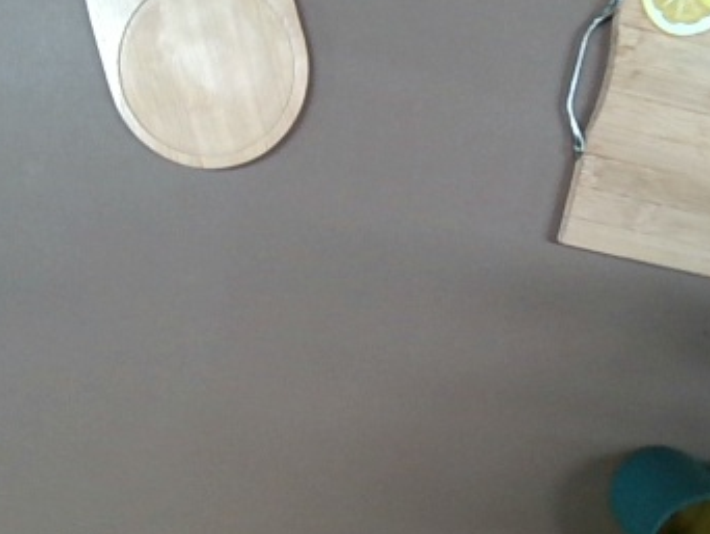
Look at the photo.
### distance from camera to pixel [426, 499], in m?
0.605 m

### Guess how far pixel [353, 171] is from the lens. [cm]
57.3 cm

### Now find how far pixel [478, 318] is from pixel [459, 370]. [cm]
4.1 cm

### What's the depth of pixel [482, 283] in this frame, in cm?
58.3 cm

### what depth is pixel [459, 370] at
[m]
0.592 m

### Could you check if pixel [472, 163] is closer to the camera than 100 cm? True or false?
true

